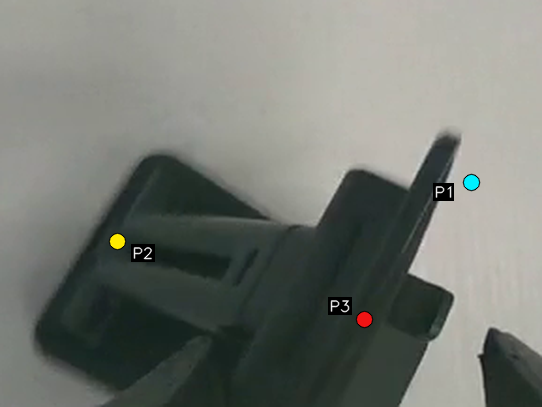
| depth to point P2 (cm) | 21.4 |
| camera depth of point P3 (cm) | 13.7 |
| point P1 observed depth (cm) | 26.6 |
